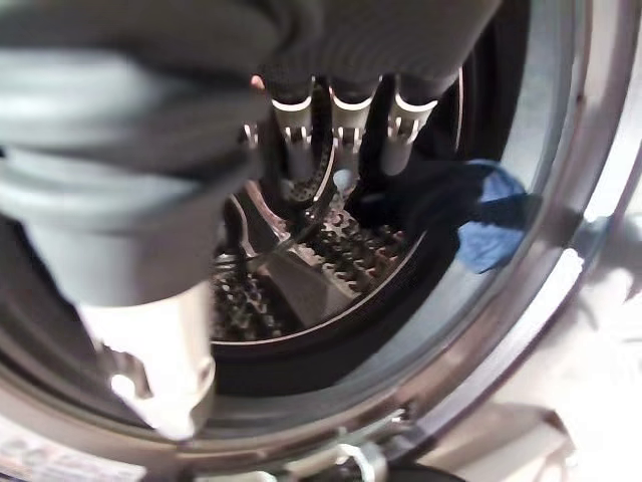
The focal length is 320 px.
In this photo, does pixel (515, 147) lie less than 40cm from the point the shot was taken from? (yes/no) Yes.
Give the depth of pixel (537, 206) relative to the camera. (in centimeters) 22.6
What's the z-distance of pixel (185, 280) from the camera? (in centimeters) 7.2
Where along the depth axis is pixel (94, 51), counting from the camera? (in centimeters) 4.3
